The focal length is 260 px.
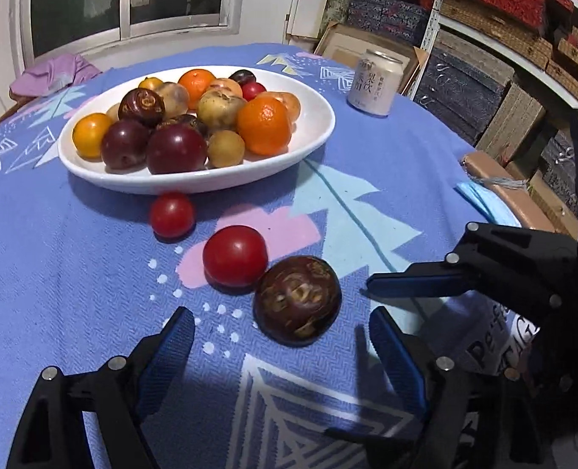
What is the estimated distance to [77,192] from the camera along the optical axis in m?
0.158

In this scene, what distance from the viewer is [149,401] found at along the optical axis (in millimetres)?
63

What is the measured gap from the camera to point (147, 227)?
14.9 cm

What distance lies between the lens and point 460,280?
0.354 ft

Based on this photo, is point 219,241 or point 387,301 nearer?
point 219,241

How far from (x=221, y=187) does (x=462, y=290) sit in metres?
0.149

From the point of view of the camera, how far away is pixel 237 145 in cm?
17.1

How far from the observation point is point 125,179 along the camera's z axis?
120 mm

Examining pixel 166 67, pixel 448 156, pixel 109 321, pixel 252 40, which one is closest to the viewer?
pixel 109 321

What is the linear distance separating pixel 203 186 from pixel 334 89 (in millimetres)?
344

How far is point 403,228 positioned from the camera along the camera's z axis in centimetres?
18.6

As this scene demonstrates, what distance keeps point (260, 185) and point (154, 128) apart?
0.101 m

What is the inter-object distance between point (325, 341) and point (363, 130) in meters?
0.254

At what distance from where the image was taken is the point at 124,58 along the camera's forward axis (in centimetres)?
84.4

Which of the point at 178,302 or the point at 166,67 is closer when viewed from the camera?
the point at 178,302

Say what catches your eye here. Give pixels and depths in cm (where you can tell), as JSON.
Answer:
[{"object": "white plate", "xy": [311, 132]}, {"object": "drink can", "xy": [374, 84], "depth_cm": 29.2}, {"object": "blue tablecloth", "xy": [52, 269]}]

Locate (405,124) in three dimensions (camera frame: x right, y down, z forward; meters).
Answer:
(0.170, -0.162, 0.331)

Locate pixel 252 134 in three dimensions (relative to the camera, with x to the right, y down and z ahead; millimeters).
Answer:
(-26, -71, 174)
